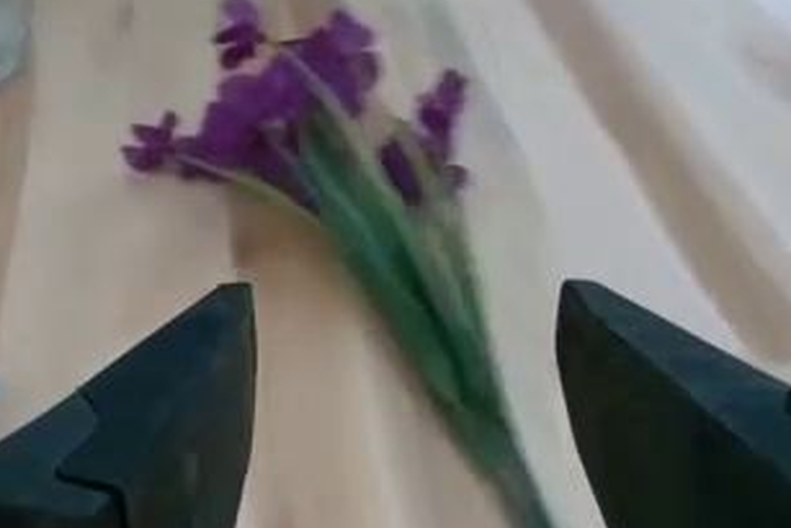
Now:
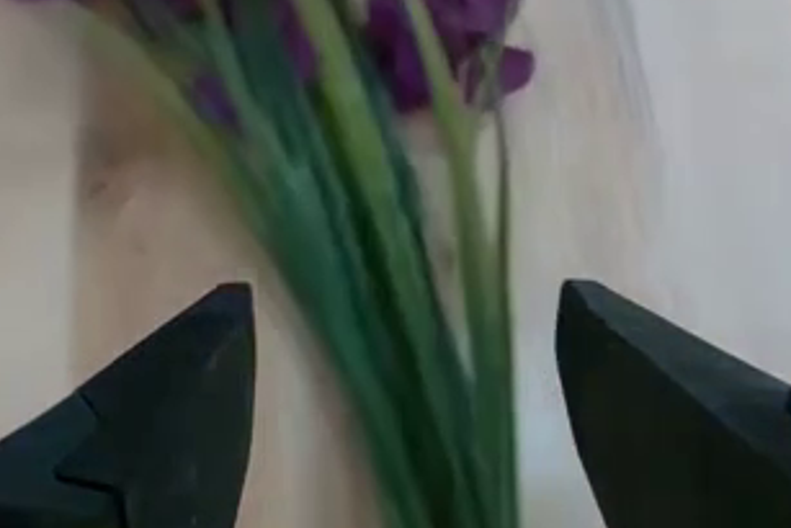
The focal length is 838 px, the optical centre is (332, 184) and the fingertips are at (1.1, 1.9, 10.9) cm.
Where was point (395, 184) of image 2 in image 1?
[416, 235]
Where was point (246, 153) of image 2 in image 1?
[328, 209]
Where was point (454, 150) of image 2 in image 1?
[441, 221]
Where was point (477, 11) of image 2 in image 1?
[434, 146]
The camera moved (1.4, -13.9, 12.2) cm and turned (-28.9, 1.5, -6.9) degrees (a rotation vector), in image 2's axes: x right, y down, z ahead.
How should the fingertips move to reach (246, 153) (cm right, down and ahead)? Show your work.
Same point in image 1: (328, 209)
Lens distortion: small
With the camera's turn undone = (328, 209) rotated by (28.9, -1.5, 6.9) degrees = (329, -248)
Parallax in y = -248 - 153 = -401 px
Pixels from centre = -248 - 184 = -432 px
Depth = (focal length * move down - pixels from centre * move ahead) / parallax = (838 * (-13.9) - (-432) * 12.2) / (-401) = (-11648.2 - (-5270.4)) / (-401) = -6377.8 / (-401) = 15.9 cm
Right of the camera = (x - centre x) * depth / focal length = (246 - 332) * 15.9 / 838 = -1.6 cm
Down from the camera = (y - centre y) * depth / focal length = (153 - 184) * 15.9 / 838 = -0.6 cm
Offset = (right, down, depth) - fingertips = (-1.6, -0.6, 15.9) - (1.1, 1.9, 10.9) = (-2.7, -2.5, 5.0) cm
Between the fingers? no
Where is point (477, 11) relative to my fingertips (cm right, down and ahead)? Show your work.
Same point in image 1: (434, 146)
Lens distortion: small
With the camera's turn undone = (434, 146) rotated by (28.9, -1.5, 6.9) degrees = (460, -313)
Parallax in y = -313 - 11 = -324 px
Pixels from centre = -313 - 184 = -497 px
Depth = (focal length * move down - pixels from centre * move ahead) / parallax = (838 * (-13.9) - (-497) * 12.2) / (-324) = (-11648.2 - (-6063.4)) / (-324) = -5584.8 / (-324) = 17.2 cm
Right of the camera = (x - centre x) * depth / focal length = (477 - 332) * 17.2 / 838 = 3.0 cm
Down from the camera = (y - centre y) * depth / focal length = (11 - 184) * 17.2 / 838 = -3.6 cm
Offset = (right, down, depth) - fingertips = (3.0, -3.6, 17.2) - (1.1, 1.9, 10.9) = (1.9, -5.5, 6.3) cm
Between the fingers? no
